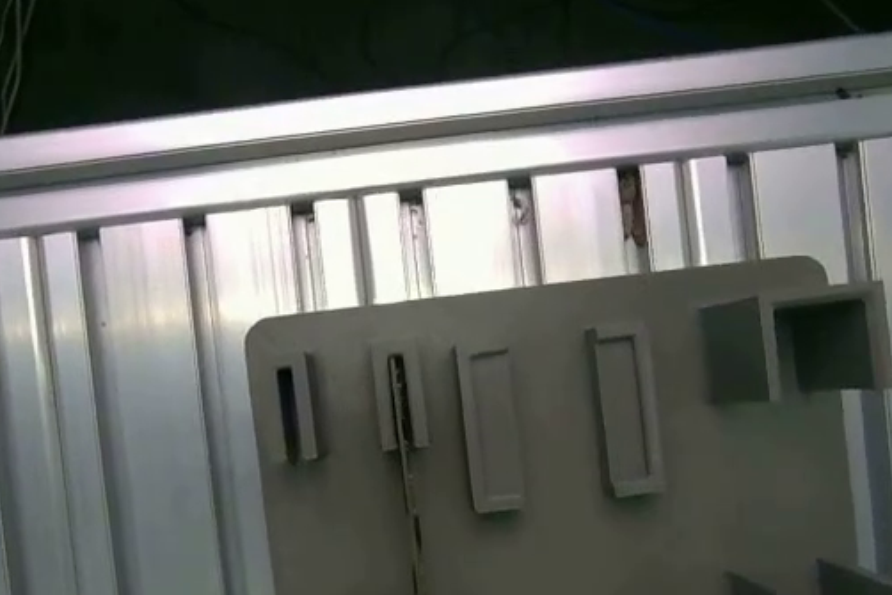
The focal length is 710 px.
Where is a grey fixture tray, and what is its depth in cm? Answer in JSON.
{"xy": [597, 498], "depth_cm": 24.8}
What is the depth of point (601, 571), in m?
0.249
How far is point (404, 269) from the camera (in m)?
0.257
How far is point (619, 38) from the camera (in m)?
1.068
